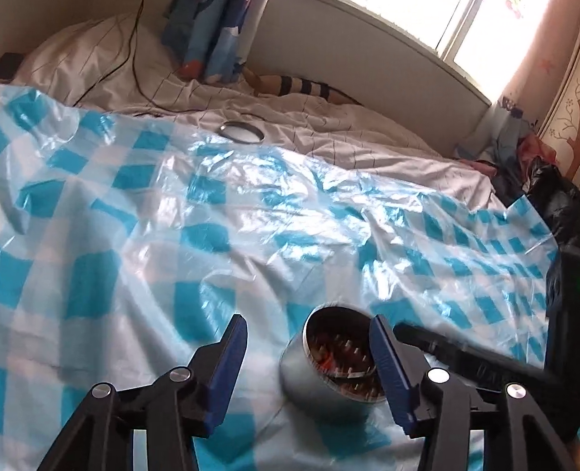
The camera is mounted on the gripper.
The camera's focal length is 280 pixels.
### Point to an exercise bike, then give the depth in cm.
I don't see any exercise bike in this image.

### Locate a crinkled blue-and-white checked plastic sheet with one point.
x=127, y=227

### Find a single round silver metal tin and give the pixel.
x=331, y=363

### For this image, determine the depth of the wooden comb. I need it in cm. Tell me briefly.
I can't tell, because I don't see any wooden comb.

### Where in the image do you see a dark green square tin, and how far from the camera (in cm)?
I'd need a view that shows the dark green square tin, and this one doesn't.

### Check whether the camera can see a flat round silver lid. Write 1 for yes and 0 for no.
1

